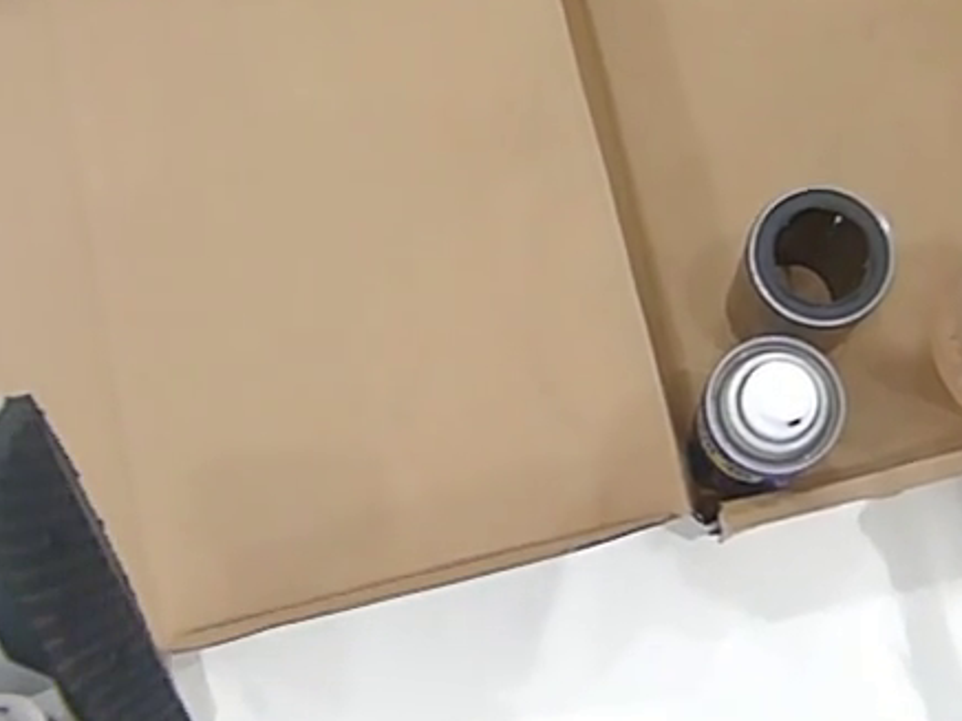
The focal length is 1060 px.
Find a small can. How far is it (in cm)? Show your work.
Location: (775, 406)
Endpoints: (704, 393), (824, 453)
Size in pixels = √((824 - 704)² + (453 - 393)²) = 134 px
Physical size ≈ 4.2 cm
Depth = focal length · physical size / size in pixels = 1060 · 4.2 / 134 = 33.2 cm
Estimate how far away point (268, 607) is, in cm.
38.0
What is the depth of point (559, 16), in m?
0.382
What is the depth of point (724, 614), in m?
0.421
